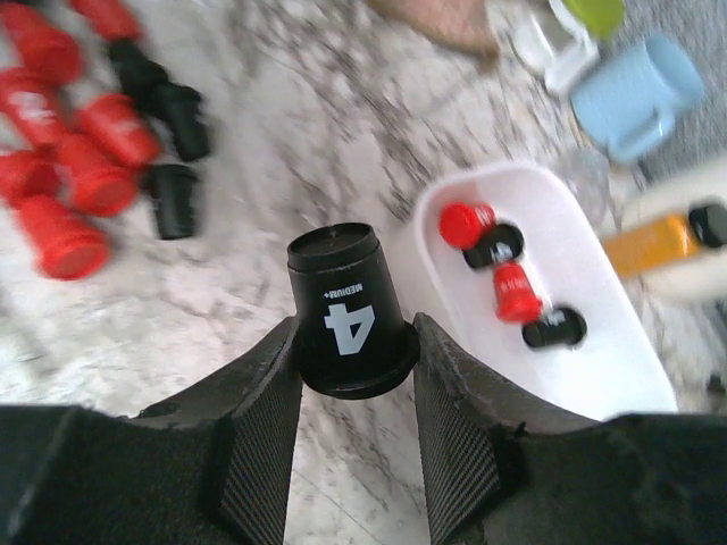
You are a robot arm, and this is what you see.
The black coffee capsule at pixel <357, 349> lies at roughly 4.5 inches from the camera.
